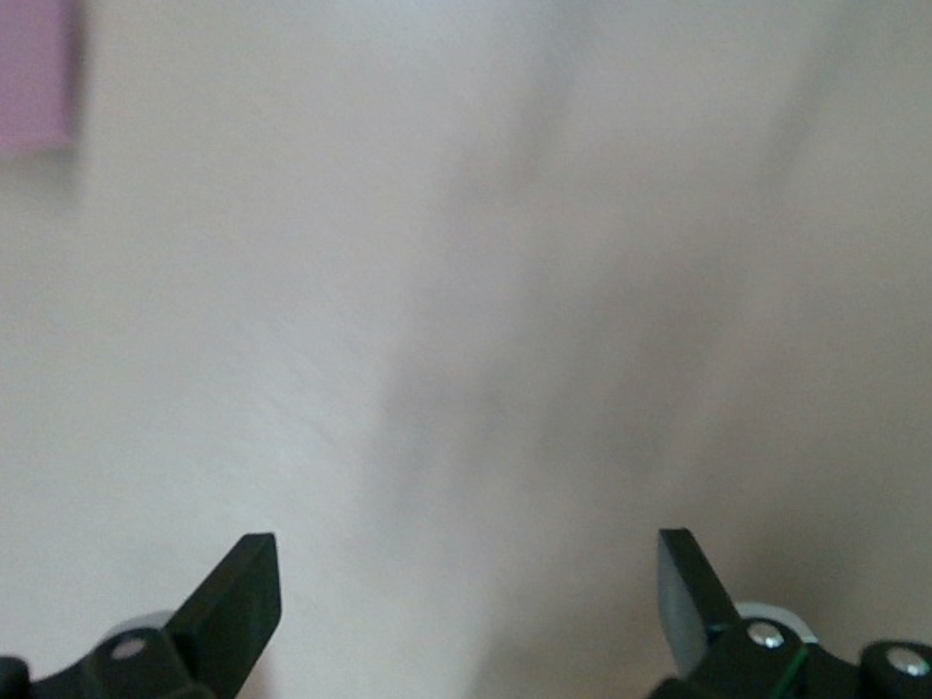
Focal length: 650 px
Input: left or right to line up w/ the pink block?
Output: Looks like left.
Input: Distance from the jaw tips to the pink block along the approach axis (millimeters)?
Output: The pink block: 68 millimeters.
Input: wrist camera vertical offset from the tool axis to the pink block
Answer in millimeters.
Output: Just 153 millimeters up.
